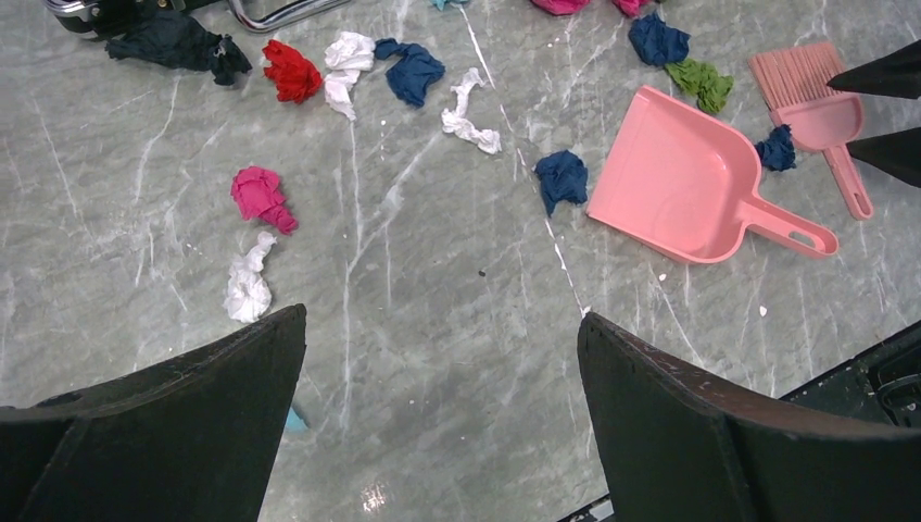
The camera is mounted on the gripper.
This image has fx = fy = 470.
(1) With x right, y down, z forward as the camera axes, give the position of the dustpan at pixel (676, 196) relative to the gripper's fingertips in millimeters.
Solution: [200, -78, 268]
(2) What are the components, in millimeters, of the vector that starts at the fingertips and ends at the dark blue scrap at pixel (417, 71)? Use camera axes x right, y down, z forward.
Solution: [-26, -166, 211]
